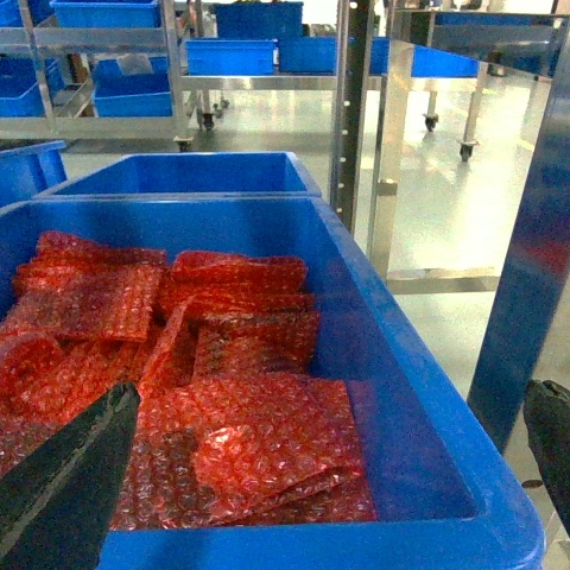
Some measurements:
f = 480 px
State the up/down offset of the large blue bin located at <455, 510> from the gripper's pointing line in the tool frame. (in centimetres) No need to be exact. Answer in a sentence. Relative to where the jaws point in the wrist view, the large blue bin located at <455, 510> is 6 centimeters down.
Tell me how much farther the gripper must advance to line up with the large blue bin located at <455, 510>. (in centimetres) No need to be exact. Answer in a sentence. The large blue bin located at <455, 510> lies ahead of the gripper tips, along the gripper axis, by 2 centimeters.
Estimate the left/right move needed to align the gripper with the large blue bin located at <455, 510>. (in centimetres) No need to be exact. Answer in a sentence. The lateral move that lines the hand up with the large blue bin located at <455, 510> is 4 centimeters right.
